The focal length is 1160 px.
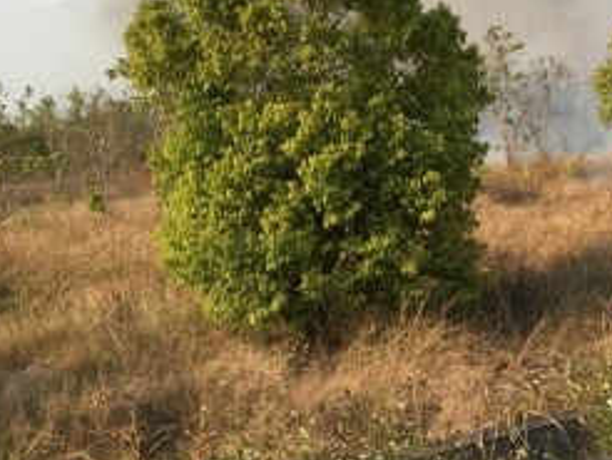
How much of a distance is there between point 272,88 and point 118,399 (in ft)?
6.53

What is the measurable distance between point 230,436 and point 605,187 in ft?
33.7

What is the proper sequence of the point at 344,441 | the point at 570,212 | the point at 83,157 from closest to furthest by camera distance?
the point at 344,441 < the point at 570,212 < the point at 83,157

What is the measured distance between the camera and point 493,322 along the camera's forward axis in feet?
21.6

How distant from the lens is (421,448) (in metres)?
4.13

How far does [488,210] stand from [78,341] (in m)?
6.80

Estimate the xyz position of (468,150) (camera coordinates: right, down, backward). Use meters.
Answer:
(0.89, -0.43, -6.29)

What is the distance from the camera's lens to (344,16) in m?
6.38

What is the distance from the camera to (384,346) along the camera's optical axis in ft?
18.8

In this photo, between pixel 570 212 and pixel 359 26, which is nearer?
pixel 359 26

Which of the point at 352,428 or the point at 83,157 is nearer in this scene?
the point at 352,428

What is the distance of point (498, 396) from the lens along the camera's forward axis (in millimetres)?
5036

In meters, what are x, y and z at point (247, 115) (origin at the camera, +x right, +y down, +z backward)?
(-0.29, -0.59, -6.07)

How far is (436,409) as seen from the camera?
16.6 feet

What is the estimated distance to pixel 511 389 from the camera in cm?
506

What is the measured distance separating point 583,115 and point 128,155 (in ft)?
27.3

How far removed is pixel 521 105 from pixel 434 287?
1236cm

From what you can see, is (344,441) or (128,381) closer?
(344,441)

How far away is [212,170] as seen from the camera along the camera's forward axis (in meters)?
6.10

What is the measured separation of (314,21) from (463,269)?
1546mm

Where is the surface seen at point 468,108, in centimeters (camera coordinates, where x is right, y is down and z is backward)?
(90, -68, -639)

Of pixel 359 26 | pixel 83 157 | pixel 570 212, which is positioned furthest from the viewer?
pixel 83 157

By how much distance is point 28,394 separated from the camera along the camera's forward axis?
5233 mm
